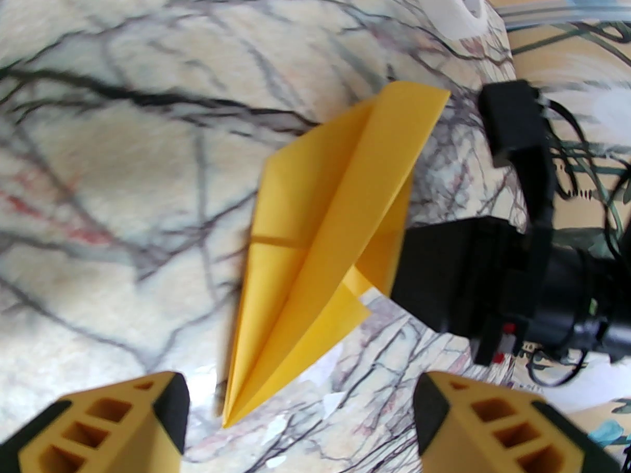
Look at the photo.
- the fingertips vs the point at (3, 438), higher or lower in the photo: Higher
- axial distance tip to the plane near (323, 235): 8.7 centimeters
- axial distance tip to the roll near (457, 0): 23.3 centimeters
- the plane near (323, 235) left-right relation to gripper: Right
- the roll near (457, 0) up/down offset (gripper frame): Up: 14.9 centimeters
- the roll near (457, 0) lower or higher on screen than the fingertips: Higher
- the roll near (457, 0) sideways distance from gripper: Right: 15.5 centimeters
